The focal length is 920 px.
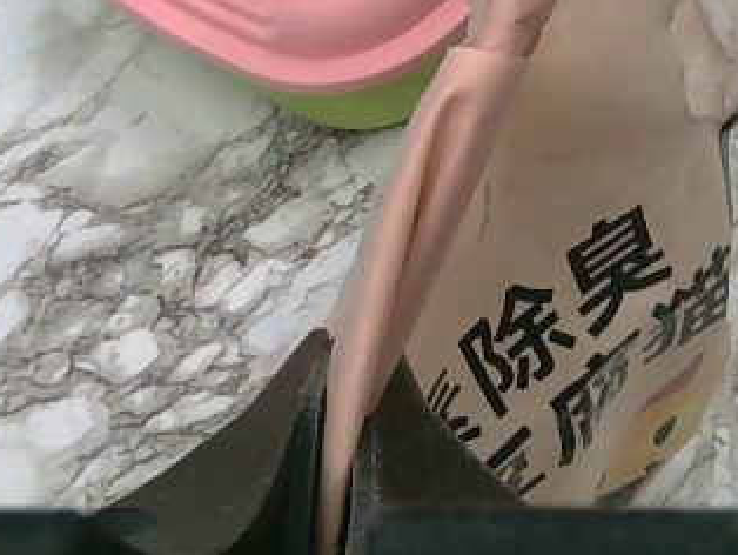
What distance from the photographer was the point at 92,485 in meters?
0.40

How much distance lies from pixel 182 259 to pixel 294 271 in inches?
2.22

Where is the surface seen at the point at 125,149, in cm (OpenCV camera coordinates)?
(-12.4, -6.6, 47.0)

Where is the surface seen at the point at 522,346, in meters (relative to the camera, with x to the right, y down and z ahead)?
(0.030, 0.014, 0.182)

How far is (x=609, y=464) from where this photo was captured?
0.778 ft

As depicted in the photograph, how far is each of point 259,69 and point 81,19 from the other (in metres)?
0.20

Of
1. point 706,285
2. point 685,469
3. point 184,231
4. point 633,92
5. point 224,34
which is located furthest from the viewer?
point 184,231

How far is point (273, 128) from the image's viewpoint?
45.8 cm

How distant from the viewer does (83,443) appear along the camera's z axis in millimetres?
408

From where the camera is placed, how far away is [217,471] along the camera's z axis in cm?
8.9

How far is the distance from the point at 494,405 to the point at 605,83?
0.223ft

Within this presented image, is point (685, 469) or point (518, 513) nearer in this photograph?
point (518, 513)

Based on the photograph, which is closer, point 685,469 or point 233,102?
point 685,469

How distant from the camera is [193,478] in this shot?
8.6 centimetres

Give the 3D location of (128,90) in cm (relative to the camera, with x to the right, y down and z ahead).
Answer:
(-12.7, -9.9, 48.6)

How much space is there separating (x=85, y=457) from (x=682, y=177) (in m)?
0.31

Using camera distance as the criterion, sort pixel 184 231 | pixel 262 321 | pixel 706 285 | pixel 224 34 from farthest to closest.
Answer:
pixel 184 231, pixel 262 321, pixel 224 34, pixel 706 285

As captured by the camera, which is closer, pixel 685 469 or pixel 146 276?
pixel 685 469

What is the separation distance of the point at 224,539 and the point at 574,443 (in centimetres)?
15.4

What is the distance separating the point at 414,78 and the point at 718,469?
19.6 centimetres

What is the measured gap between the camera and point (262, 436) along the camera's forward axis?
98 mm

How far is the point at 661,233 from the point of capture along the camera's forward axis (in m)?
0.19

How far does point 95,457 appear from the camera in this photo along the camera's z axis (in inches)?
15.91
